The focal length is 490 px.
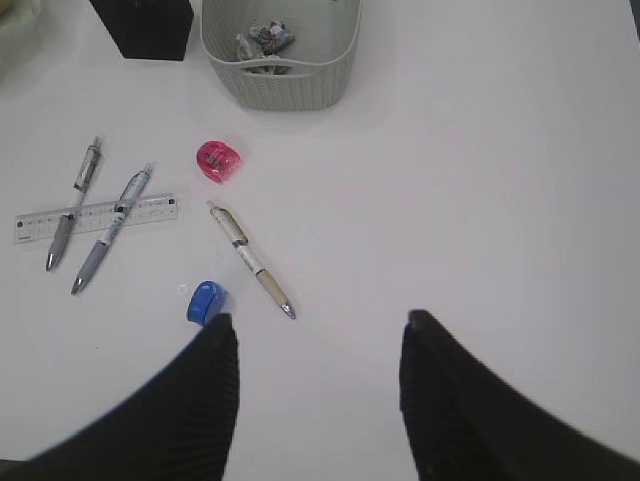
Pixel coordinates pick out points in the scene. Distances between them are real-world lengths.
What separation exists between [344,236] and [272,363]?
0.137 meters

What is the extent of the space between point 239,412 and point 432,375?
37.5 centimetres

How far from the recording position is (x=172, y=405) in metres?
0.080

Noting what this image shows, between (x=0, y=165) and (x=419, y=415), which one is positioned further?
(x=0, y=165)

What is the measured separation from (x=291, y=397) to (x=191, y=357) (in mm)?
362

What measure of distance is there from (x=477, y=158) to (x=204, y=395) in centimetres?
46.7

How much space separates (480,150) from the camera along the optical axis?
0.508 metres

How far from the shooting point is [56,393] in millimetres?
452

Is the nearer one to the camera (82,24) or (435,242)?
(435,242)

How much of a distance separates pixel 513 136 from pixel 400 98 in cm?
12.5

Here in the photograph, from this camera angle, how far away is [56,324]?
472mm

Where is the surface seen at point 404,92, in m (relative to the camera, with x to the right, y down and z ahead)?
(0.092, -0.162, 0.538)

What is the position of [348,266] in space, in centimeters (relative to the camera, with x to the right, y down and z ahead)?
(2.8, 2.5, 47.4)

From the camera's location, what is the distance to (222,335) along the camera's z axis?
103 mm

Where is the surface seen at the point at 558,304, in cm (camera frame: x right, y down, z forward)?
(21.5, 5.8, 45.1)

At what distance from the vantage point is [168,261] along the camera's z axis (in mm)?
487

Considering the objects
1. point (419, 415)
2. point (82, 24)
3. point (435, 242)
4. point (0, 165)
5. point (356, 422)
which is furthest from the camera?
point (82, 24)

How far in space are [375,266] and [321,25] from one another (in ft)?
0.976

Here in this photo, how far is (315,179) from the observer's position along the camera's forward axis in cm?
50.8

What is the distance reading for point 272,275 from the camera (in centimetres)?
47.7

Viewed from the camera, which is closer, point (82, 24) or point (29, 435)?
point (29, 435)

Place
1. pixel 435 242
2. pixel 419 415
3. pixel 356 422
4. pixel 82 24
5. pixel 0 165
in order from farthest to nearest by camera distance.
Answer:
pixel 82 24, pixel 0 165, pixel 435 242, pixel 356 422, pixel 419 415

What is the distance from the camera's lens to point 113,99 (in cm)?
55.6
